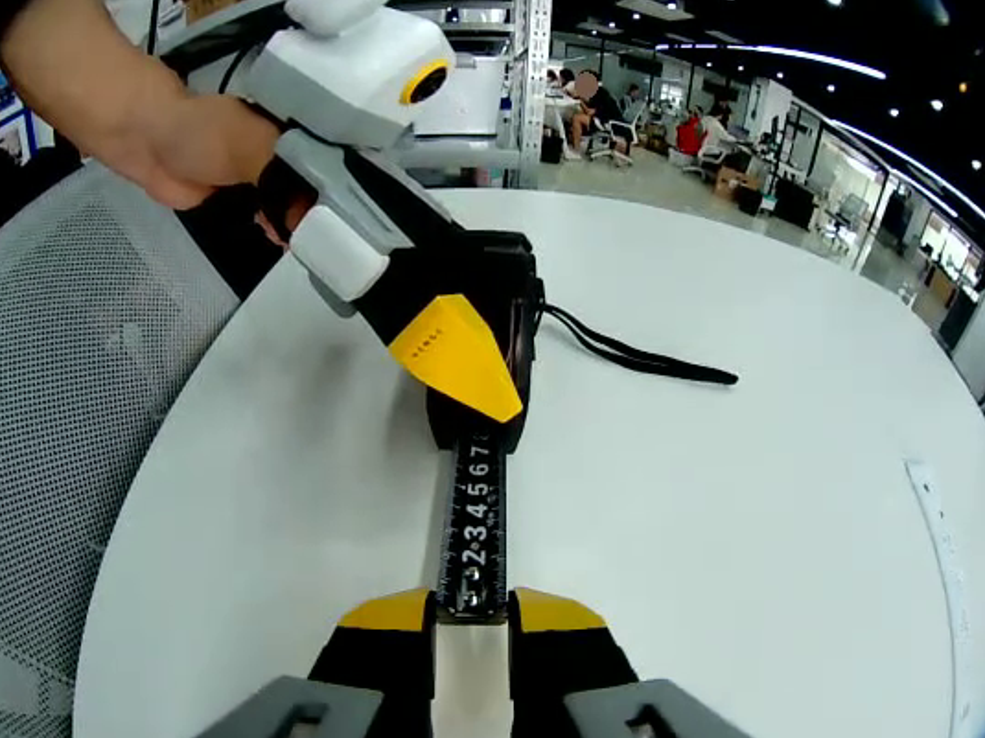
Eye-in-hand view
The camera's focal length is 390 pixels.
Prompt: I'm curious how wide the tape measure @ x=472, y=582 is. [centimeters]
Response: 2.1 cm.

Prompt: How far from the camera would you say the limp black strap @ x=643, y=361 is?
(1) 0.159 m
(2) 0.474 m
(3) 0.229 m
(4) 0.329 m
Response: (3)

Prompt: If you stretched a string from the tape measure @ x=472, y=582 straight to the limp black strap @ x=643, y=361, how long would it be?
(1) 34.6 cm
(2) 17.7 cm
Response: (2)

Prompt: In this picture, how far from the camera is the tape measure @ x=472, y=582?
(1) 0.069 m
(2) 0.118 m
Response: (2)

